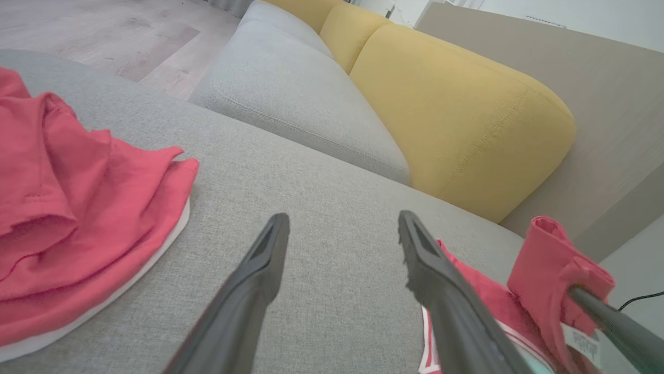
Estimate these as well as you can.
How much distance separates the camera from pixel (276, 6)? The camera is 2493 millimeters from pixel (276, 6).
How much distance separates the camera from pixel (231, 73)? The camera is 634 millimeters from pixel (231, 73).
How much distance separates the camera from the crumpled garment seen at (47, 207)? The camera is 146 millimeters from the crumpled garment seen at (47, 207).
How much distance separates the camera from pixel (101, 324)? The camera is 146 millimeters from pixel (101, 324).
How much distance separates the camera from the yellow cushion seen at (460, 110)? The camera is 726 millimeters from the yellow cushion seen at (460, 110).
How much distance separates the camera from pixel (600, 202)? The camera is 640 millimeters from pixel (600, 202).
